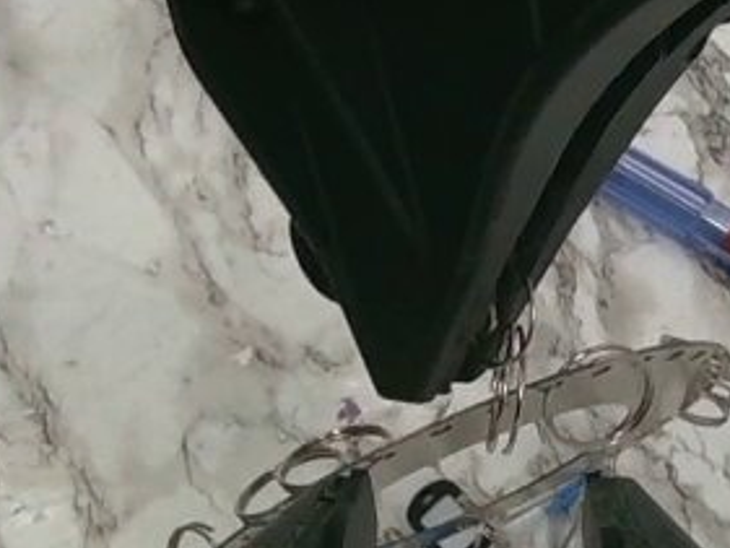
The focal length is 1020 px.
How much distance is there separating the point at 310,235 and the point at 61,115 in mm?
306

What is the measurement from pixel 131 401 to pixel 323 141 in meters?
0.257

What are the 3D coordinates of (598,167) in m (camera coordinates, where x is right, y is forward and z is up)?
(0.036, 0.156, 0.016)

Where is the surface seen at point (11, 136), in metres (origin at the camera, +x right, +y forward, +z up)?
(-0.143, 0.447, 0.055)

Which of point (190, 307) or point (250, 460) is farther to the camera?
point (190, 307)

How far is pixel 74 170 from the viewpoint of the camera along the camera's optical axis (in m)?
0.438

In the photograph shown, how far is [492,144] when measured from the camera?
13.4cm

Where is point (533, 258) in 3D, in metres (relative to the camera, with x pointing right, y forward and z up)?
(0.027, 0.164, 0.002)

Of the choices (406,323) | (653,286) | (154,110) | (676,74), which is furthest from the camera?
(154,110)

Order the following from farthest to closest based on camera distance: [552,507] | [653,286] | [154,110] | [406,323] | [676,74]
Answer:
[154,110] → [653,286] → [552,507] → [406,323] → [676,74]

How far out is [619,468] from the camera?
0.369 m

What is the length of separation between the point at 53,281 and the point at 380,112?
0.298 m

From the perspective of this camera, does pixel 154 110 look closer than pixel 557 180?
No

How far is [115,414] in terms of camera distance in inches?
15.44

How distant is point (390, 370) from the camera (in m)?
0.180

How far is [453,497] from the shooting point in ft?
1.201

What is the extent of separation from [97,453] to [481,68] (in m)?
0.295

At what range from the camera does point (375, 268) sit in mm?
168

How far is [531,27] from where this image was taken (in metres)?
0.119

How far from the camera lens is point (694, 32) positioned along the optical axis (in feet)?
0.450

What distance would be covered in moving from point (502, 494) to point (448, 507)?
21mm

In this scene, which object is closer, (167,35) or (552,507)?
(552,507)
